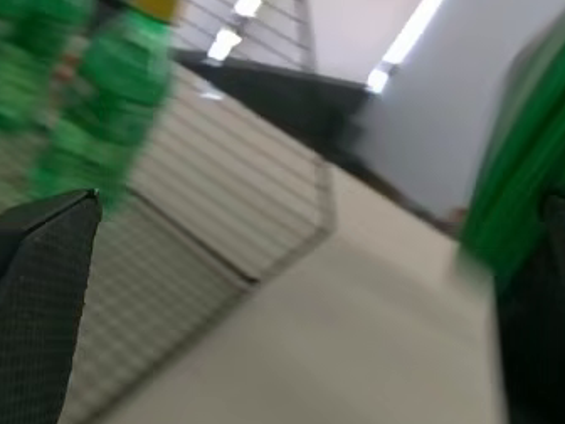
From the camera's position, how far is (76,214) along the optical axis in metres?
0.091

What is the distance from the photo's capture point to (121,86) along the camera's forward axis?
380 millimetres

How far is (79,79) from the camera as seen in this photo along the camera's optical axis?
0.376 meters

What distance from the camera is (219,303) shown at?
438mm

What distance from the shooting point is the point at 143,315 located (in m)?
0.386

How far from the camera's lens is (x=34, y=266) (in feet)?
0.248

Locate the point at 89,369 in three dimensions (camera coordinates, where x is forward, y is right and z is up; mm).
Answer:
(328, -94, -76)

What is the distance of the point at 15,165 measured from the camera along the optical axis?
443 millimetres

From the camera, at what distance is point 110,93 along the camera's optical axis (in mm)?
379

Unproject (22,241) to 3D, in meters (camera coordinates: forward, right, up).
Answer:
(0.074, -0.029, -0.003)

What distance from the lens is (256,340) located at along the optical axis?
426 mm

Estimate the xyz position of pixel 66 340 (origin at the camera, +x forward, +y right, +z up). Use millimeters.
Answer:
(89, -29, -17)
